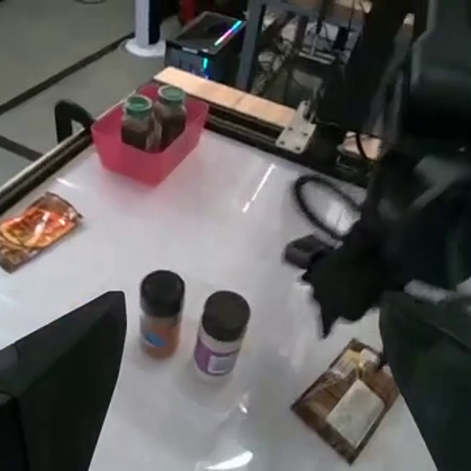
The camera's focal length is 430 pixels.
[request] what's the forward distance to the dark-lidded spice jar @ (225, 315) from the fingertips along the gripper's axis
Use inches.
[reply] 9.8 in more.
